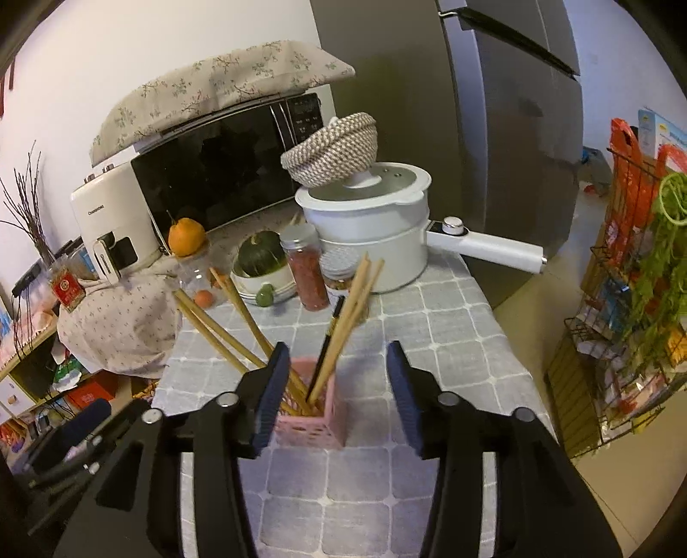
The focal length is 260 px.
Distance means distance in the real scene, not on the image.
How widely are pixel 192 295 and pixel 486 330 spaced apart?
1.933 ft

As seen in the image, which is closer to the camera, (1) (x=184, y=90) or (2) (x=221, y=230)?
(1) (x=184, y=90)

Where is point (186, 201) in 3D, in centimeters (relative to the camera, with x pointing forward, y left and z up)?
(49.9, 33.7, 18.3)

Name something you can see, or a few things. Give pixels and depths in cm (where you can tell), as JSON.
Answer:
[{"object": "long handle", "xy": [484, 246], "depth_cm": 36.1}, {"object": "wire rack", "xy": [621, 309]}, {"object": "holder", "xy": [315, 418], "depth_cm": 21.6}]

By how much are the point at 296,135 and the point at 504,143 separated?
455mm

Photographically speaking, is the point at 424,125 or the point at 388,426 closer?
the point at 388,426

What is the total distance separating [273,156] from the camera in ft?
1.76

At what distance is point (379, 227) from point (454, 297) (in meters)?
0.18

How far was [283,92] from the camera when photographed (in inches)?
17.86

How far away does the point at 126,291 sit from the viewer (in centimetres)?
52.9

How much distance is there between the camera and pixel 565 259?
2.830 ft

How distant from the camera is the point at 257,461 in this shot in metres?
0.27

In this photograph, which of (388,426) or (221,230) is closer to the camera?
(388,426)

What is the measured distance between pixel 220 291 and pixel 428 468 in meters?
0.54

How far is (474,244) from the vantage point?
0.37 metres

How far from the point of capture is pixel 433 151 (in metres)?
0.52

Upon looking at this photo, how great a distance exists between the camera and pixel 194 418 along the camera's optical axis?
69mm

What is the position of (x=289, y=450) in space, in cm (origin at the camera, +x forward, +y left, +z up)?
(28.0, 6.1, -20.9)
